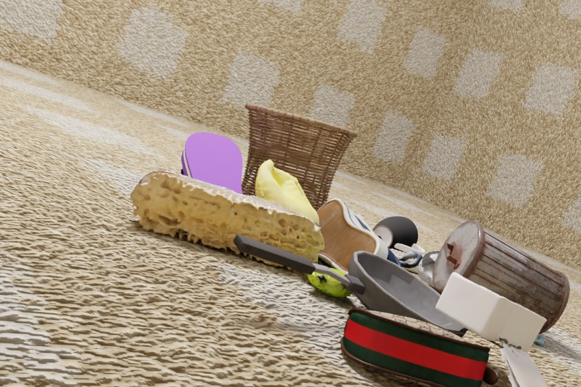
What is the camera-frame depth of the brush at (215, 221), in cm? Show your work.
Edges: (130, 194), (324, 245)
True size parallel to the image plane ≈ 27.8 cm
Size in pixels = √((324 - 130)² + (245 - 194)²) = 201 px
Focal length ≈ 630 px
Depth = focal length · true size / size in pixels = 630 · 27.8 / 201 = 87.1 cm
